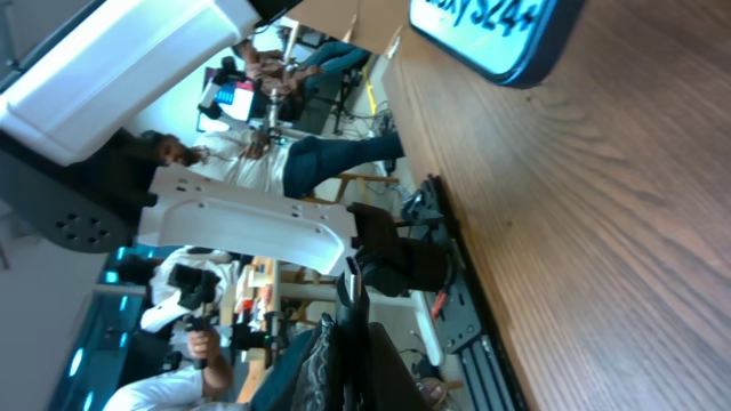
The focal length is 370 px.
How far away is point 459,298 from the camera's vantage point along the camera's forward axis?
1.418 feet

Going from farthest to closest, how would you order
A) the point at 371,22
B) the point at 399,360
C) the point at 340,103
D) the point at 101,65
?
the point at 340,103 → the point at 371,22 → the point at 101,65 → the point at 399,360

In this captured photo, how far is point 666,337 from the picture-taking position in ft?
0.852

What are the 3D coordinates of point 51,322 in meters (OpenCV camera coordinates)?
(-2.940, 1.131, 3.478)

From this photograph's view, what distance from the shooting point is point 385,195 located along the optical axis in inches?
108.25

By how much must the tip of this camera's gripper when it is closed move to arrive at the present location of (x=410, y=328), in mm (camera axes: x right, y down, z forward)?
(267, 653, 1943)

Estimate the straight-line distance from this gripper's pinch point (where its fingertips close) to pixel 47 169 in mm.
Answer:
263

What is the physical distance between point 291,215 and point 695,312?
0.319 m

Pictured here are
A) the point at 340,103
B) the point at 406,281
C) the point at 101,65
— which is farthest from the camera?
the point at 340,103

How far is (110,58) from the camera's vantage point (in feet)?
0.701

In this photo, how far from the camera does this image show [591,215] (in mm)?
330

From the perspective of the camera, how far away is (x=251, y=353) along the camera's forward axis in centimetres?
159.8

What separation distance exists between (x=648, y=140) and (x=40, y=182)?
0.451 meters

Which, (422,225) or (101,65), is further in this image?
(422,225)

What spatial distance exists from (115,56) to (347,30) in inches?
26.14

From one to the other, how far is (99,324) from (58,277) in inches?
24.82

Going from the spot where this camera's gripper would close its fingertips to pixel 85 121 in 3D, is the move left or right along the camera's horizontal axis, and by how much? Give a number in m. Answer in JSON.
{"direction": "left", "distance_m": 0.175}

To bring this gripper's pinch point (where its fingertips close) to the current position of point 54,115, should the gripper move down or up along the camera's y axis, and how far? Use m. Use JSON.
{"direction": "up", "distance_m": 0.088}

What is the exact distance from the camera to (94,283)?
153.51 inches

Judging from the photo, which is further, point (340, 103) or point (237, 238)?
point (340, 103)

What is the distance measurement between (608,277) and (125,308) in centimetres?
475.7

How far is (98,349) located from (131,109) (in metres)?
4.641

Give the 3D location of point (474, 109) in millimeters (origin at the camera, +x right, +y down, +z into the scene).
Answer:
(158, -133, 520)

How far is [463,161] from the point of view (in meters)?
0.518

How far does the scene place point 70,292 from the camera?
12.084ft

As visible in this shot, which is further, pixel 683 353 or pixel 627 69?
pixel 627 69

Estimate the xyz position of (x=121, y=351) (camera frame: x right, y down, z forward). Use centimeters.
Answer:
(-253.4, 155.8, 386.7)
